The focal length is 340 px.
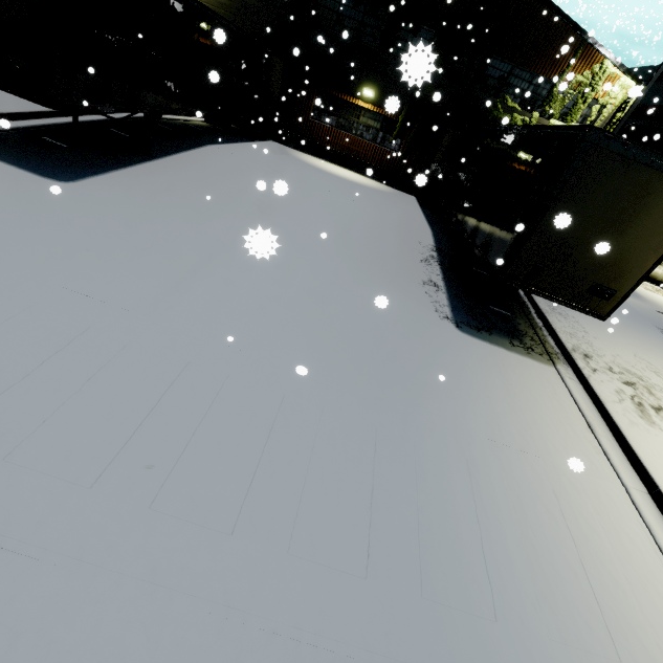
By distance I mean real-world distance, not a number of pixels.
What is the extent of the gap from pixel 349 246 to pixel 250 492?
24.3ft

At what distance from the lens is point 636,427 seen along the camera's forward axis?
21.3 ft

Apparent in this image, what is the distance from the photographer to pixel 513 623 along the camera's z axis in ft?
11.3

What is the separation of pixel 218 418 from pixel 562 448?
567 cm

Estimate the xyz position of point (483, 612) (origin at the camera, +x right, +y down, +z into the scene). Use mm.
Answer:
(1549, 2861, 3431)

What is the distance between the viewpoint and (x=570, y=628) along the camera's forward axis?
3569mm

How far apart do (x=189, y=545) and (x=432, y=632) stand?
2413 mm

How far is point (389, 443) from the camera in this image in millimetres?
4671

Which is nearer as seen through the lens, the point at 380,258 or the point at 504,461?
the point at 504,461

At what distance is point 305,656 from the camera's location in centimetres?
275

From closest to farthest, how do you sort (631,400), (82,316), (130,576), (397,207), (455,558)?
(130,576), (455,558), (82,316), (631,400), (397,207)

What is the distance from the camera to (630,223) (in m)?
6.10

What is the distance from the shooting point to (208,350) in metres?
4.93

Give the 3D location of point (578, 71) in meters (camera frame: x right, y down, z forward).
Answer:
(11.97, -12.59, 16.27)

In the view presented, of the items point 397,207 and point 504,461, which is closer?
point 504,461

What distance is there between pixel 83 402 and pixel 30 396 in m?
0.50

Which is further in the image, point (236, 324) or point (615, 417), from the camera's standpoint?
point (615, 417)

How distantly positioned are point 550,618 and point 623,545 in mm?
1976

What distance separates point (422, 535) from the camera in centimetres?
384

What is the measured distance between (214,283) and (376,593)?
5250 millimetres

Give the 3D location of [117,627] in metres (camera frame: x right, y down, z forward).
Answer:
(-1.62, 2.25, 2.54)

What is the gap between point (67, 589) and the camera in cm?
262

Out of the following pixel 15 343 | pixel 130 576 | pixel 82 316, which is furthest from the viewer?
pixel 82 316
